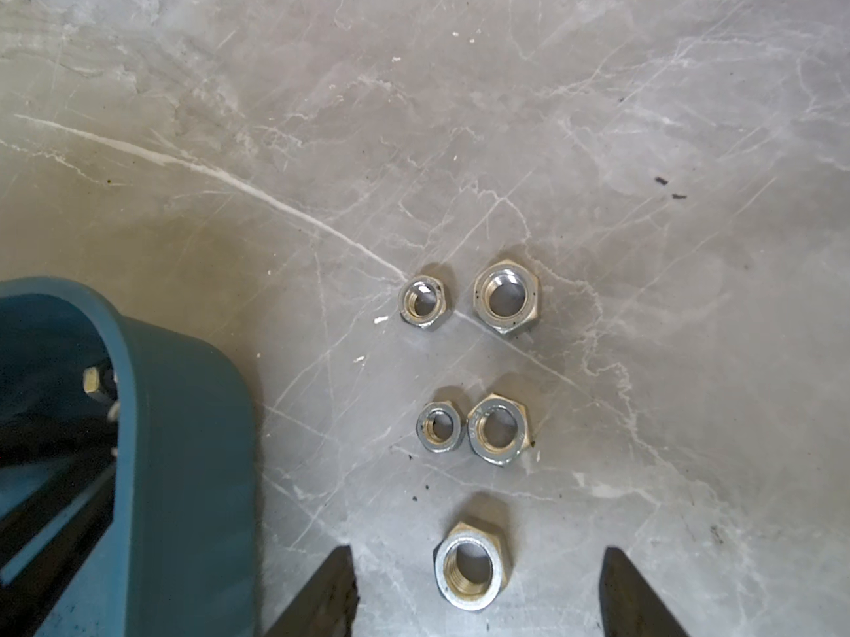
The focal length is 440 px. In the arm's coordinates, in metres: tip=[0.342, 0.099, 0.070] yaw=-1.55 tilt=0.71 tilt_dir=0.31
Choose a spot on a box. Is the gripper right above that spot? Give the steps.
Box: pixel (181, 433)
Where the gripper would land: (514, 512)
Gap right in the picture: about -0.097 m
Gap up in the picture: about 0.025 m
Picture right, in the arm's axes = (cos(yaw), sin(yaw)) = (cos(-1.55), sin(-1.55)) = (0.021, -1.000)
Picture up, in the arm's axes = (-sin(yaw), cos(yaw)) = (1.000, 0.021)
Move = gap right * picture right + gap up * picture up = -0.097 * (0.021, -1.000) + 0.025 * (1.000, 0.021) = (0.023, 0.098) m
Goal = tip + move = (0.342, 0.099) + (0.023, 0.098) = (0.365, 0.197) m
Length of the move = sqrt(0.023^2 + 0.098^2) = 0.101 m
Lined up (within 0.02 m)? 0.101 >= 0.02, so no
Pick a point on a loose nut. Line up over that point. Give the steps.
Loose nut: pixel (471, 569)
Where the gripper would land: (514, 512)
Gap right in the picture: about -0.014 m
Gap up in the picture: about -0.018 m
Picture right, in the arm's axes = (cos(yaw), sin(yaw)) = (cos(-1.55), sin(-1.55)) = (0.021, -1.000)
Picture up, in the arm's axes = (-sin(yaw), cos(yaw)) = (1.000, 0.021)
Move = gap right * picture right + gap up * picture up = -0.014 * (0.021, -1.000) + (-0.018) * (1.000, 0.021) = (-0.018, 0.014) m
Goal = tip + move = (0.342, 0.099) + (-0.018, 0.014) = (0.324, 0.113) m
Length of the move = sqrt((-0.018)^2 + 0.014^2) = 0.023 m
Already lined up (within 0.02 m)? 0.023 >= 0.02, so no
